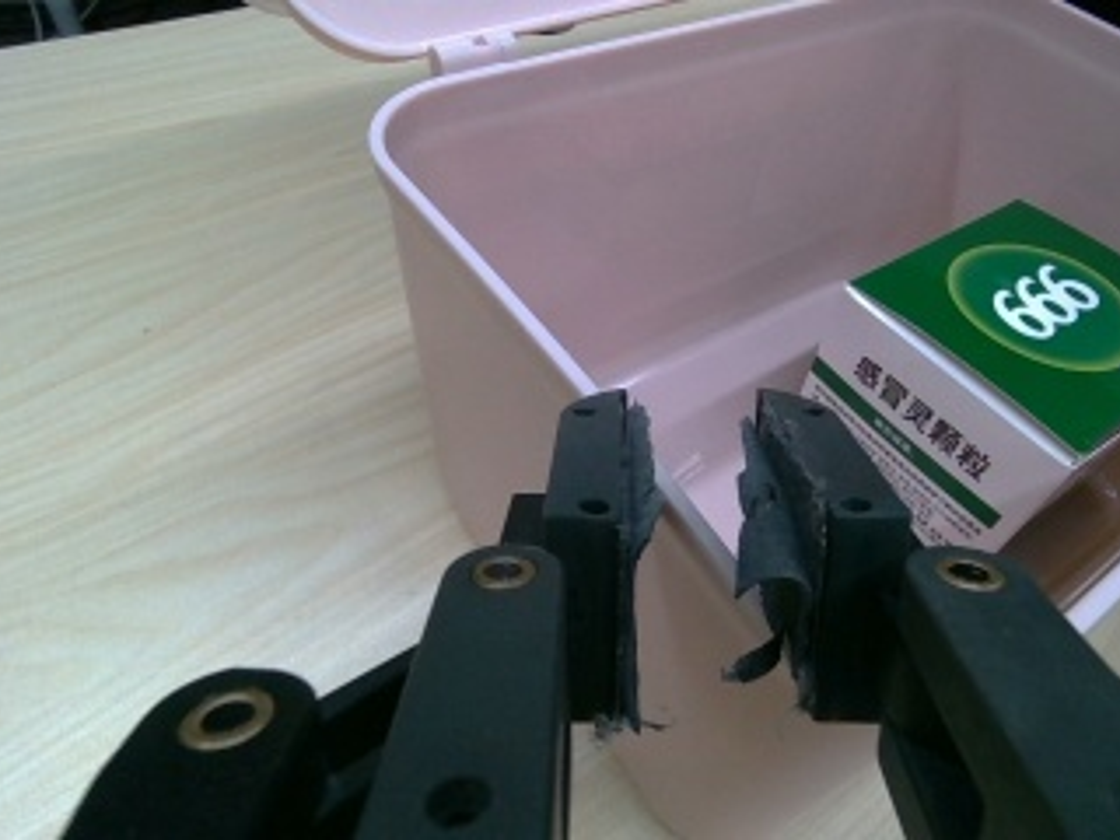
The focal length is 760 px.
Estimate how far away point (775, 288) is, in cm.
29.6
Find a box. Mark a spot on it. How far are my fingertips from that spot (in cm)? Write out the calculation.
Where the fingertips would meet: at (699, 463), depth ≈ 11.2 cm
Box: at (1009, 341), depth ≈ 19.9 cm
Ahead = object depth - fingertip depth = 19.9 - 11.2 = 8.7 cm
Right of the fingertips ≈ 9.1 cm
Down from the fingertips ≈ -2.7 cm
Distance = √(ahead² + right² + down²) = √(8.7² + 9.1² + (-2.7)²) = 12.9 cm
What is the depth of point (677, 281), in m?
0.263
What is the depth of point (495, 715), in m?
0.054
